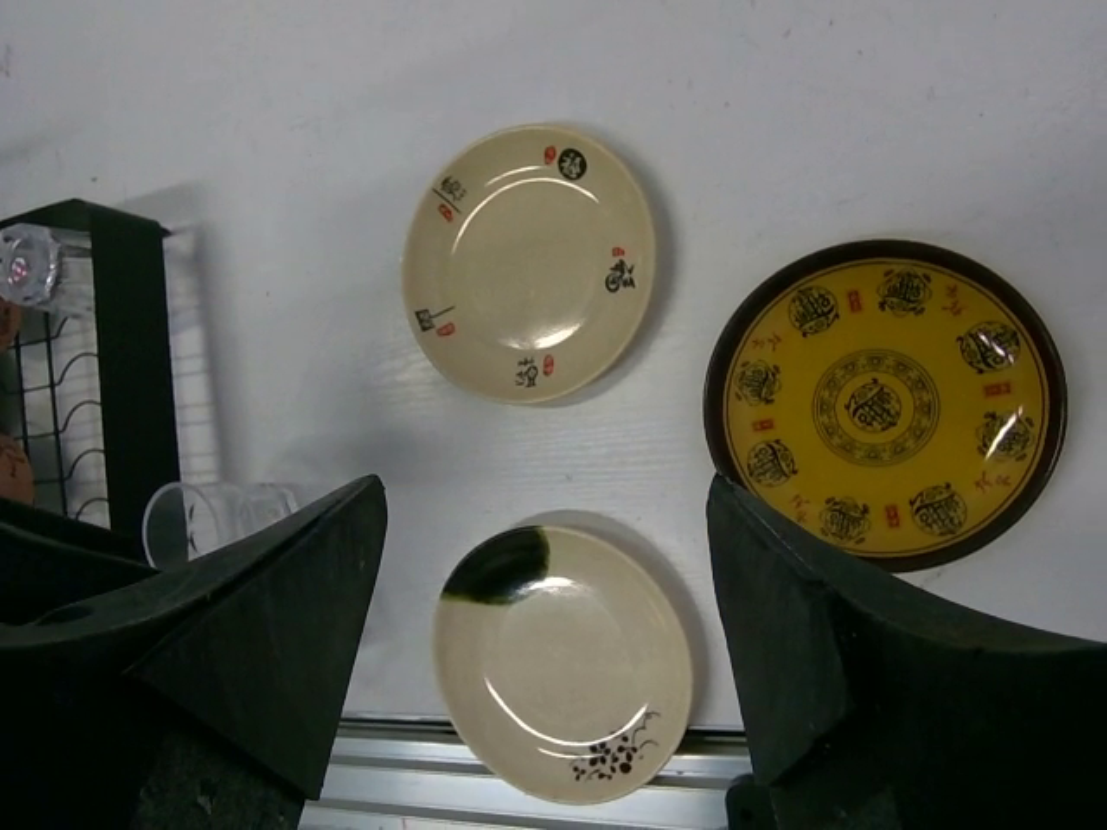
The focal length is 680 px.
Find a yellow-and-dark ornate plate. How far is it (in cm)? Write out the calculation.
Position in the image: (886, 393)
Edges: (733, 317), (1049, 475)
Span in pixels = √((1049 − 733)² + (475 − 317)²) = 353 px
Actual span ≈ 15.0 cm
Depth = focal length × actual span / span in pixels = 680 × 15.0 / 353 = 28.9 cm
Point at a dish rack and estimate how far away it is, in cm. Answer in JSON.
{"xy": [113, 355], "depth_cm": 41.9}
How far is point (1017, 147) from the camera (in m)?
0.299
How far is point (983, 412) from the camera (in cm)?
30.0
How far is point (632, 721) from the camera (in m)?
0.363
